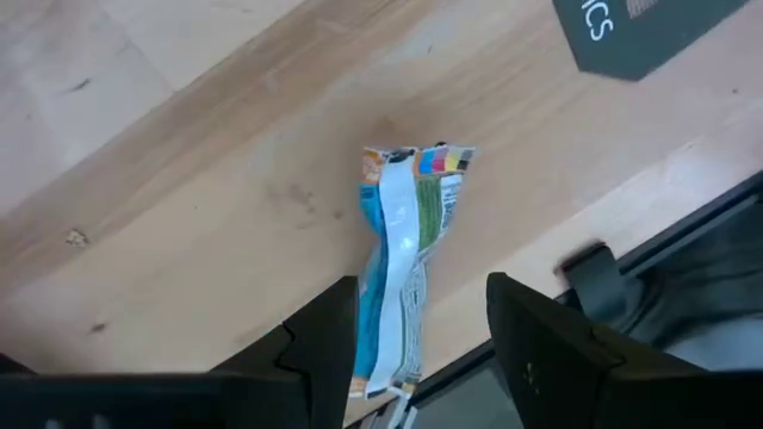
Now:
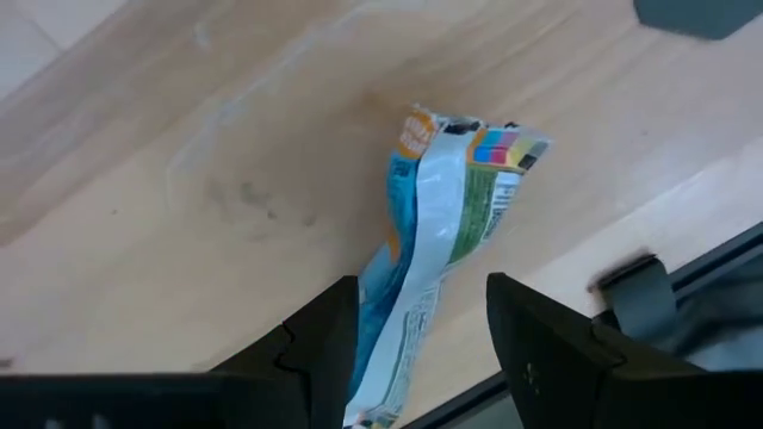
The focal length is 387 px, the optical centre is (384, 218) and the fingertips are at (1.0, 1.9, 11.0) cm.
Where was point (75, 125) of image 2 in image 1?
[174, 145]
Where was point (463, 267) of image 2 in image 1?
[436, 251]
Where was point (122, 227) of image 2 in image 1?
[200, 219]
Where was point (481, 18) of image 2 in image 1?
[465, 65]
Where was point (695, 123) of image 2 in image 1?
[626, 141]
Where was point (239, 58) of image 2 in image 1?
[295, 96]
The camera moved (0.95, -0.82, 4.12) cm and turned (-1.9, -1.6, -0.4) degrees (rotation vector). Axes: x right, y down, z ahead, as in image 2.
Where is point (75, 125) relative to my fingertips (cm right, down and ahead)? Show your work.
Match in image 1: (174, 145)
Lens distortion: small
With the camera's turn undone = (174, 145) rotated by (1.9, 1.6, 0.4) degrees = (187, 131)
Parallax in x = 187 − 75 = 112 px
Pixels from centre = 187 − 384 = -197 px
Depth = (focal length × move right − pixels from centre × move ahead) ÷ parallax = (387 × 0.95 − (-197) × 4.12) ÷ 112 = (367.65 − (-811.64)) ÷ 112 = 1179.29 ÷ 112 = 10.5 cm
Right of the camera = (x − centre x) × depth ÷ focal length = (75 − 384) × 10.5 ÷ 387 = -8.4 cm
Down from the camera = (y − centre y) × depth ÷ focal length = (125 − 218) × 10.5 ÷ 387 = -2.5 cm
Offset = (right, down, depth) − fingertips = (-8.4, -2.5, 10.5) − (1.0, 1.9, 11.0) = (-9.4, -4.4, -0.5) cm
Between the fingers? no
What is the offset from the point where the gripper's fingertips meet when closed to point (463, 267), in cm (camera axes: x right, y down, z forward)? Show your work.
Match in image 1: (436, 251)
Lens distortion: small
With the camera's turn undone = (436, 251) rotated by (1.9, 1.6, 0.4) degrees = (447, 239)
Parallax in y = 239 − 267 = -28 px
Pixels from centre = 239 − 218 = 21 px
Depth = (focal length × move down − pixels from centre × move ahead) ÷ parallax = (387 × (-0.82) − 21 × 4.12) ÷ (-28) = (-317.34 − 86.52) ÷ (-28) = -403.86 ÷ (-28) = 14.4 cm
Right of the camera = (x − centre x) × depth ÷ focal length = (463 − 384) × 14.4 ÷ 387 = 2.9 cm
Down from the camera = (y − centre y) × depth ÷ focal length = (267 − 218) × 14.4 ÷ 387 = 1.8 cm
Offset = (right, down, depth) − fingertips = (2.9, 1.8, 14.4) − (1.0, 1.9, 11.0) = (1.9, -0.1, 3.4) cm
Between the fingers? no
